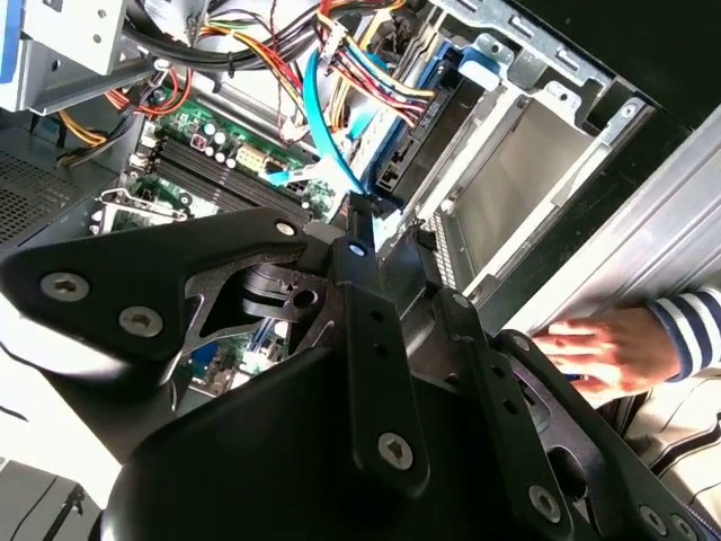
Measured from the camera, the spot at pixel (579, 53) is 16.7 cm away.
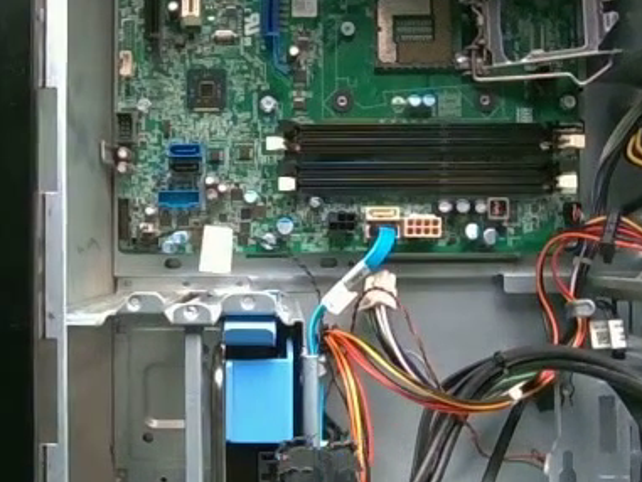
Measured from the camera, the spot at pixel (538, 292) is 35.2 cm away.
